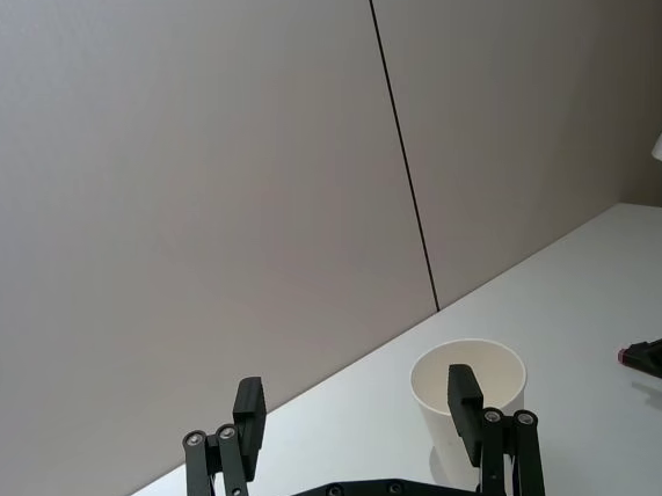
- the point at (161,236) depth from viewpoint: 44.5 centimetres
- the point at (342,130) depth: 51.3 centimetres
- closer to viewer the point at (624,380) vs the point at (593,66): the point at (624,380)
- the point at (237,73) observed depth: 44.2 centimetres
- viewer distance to the point at (213,65): 43.0 centimetres
- depth at the point at (404,121): 55.0 centimetres
- point-to-point distance the point at (237,73)–the point at (213,65): 2.3 centimetres
